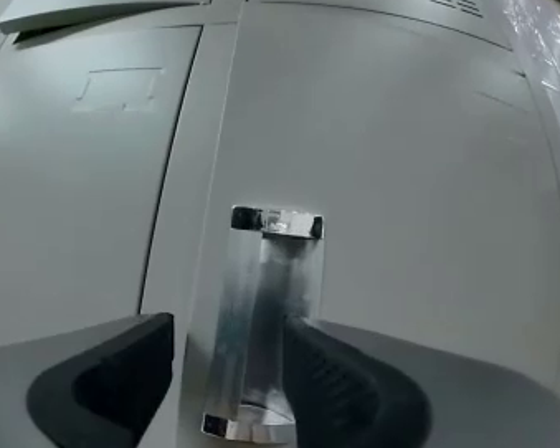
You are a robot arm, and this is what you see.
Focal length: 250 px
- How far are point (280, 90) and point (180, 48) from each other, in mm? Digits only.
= 83
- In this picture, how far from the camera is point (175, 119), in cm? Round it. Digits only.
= 14
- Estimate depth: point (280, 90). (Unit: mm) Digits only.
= 144
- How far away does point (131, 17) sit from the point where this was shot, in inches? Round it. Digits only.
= 6
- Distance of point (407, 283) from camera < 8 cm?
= no
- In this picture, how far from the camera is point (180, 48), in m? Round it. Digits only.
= 0.15
